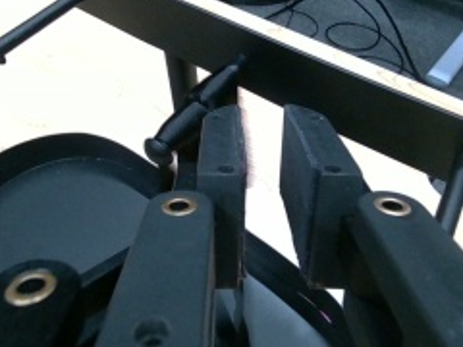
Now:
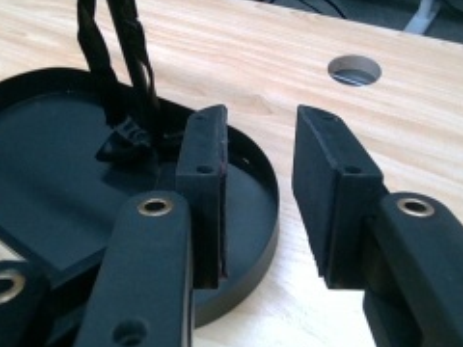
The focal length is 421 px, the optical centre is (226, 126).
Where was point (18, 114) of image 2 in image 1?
[34, 184]
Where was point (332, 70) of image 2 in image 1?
hidden
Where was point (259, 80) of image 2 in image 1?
hidden
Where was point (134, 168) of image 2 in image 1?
hidden
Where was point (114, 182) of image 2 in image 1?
hidden
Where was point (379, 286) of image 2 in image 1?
on the gripper
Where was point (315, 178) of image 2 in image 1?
on the gripper
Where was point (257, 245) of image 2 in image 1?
out of view
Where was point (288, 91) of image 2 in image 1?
hidden
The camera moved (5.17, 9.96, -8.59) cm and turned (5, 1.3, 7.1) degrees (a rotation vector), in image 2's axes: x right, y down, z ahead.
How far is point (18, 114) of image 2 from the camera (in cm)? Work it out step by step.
Match in image 1: (34, 184)
Lens distortion: small
With the camera's turn undone = (34, 184) rotated by (-5, -1.3, -7.1) degrees = (30, 248)
Disparity in y = 248 - 114 = 134 px
Pixels from centre = 248 - 126 = 122 px
Depth = (focal length × move down - pixels from centre × move ahead) / disparity = (421 × 9.96 - 122 × (-8.59)) / 134 = (4193.16 - (-1047.98)) / 134 = 5241.14 / 134 = 39.1 cm
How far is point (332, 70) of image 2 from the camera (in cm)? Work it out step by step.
Match in image 1: hidden, so can't triangulate
Depth ≈ 42.0 cm
